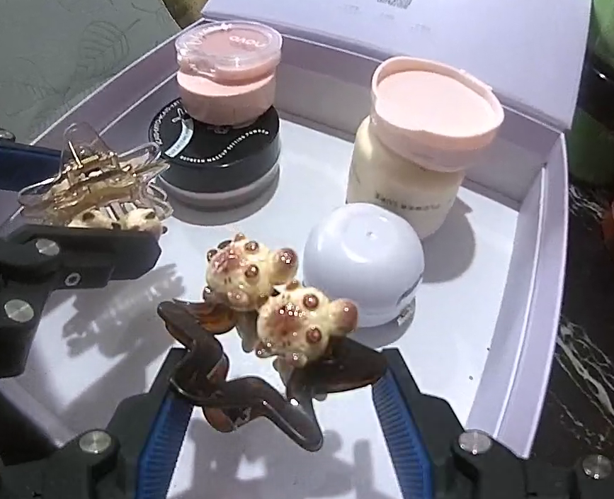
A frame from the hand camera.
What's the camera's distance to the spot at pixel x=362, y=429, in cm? 16.0 cm
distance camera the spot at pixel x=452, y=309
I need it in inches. 7.6 in
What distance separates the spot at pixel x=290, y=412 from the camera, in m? 0.101 m
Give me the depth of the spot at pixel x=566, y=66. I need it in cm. 19.1 cm
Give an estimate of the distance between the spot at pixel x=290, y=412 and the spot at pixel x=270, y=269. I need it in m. 0.035 m
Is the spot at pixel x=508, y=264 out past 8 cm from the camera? yes
